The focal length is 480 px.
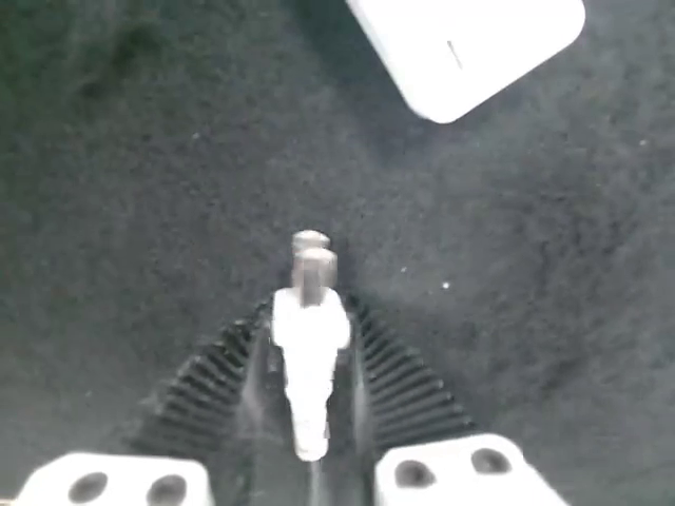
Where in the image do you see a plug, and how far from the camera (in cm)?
(308, 342), 11.1 cm

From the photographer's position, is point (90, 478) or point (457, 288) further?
point (457, 288)

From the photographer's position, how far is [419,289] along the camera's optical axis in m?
0.118

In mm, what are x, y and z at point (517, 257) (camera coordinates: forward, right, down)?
(116, 45, 3)

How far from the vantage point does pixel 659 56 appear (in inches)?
3.92

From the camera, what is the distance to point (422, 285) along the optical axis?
0.117 m

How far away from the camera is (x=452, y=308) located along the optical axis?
0.120 meters

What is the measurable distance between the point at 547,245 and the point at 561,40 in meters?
0.050

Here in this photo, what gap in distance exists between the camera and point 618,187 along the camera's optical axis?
11.0 cm

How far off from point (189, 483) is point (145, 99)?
0.238 feet

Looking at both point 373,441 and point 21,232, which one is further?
point 21,232

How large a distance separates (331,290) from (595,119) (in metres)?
0.069

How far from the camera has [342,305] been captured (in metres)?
0.115

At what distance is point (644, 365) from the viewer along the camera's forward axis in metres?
0.129

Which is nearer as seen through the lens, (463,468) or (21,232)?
(463,468)

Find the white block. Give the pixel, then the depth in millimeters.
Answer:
(464, 47), 80 millimeters

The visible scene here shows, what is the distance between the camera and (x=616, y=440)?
139 millimetres

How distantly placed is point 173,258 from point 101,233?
0.016 metres

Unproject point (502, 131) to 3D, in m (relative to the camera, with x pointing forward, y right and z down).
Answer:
(0.104, 0.037, -0.025)
